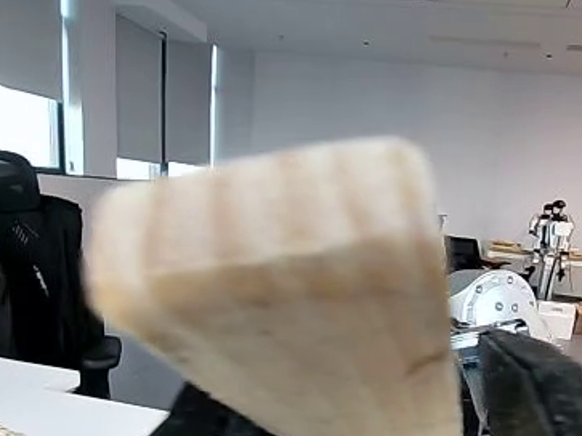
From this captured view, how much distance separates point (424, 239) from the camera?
0.163 feet

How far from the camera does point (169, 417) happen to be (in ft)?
0.217

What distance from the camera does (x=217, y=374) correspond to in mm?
58

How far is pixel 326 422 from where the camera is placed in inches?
2.67

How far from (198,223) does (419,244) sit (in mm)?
24

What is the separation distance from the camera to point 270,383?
0.193 feet

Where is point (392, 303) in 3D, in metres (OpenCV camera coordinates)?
(0.011, 0.009, 0.052)

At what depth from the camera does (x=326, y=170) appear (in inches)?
2.22

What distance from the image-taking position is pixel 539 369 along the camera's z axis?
6.4cm

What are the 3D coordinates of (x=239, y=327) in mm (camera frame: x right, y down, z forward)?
(-6, 12, 54)

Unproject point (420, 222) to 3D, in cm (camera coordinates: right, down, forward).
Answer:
(1.4, 0.0, 5.0)

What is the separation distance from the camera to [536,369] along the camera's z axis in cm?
6.4

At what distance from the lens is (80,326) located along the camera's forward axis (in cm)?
122.3
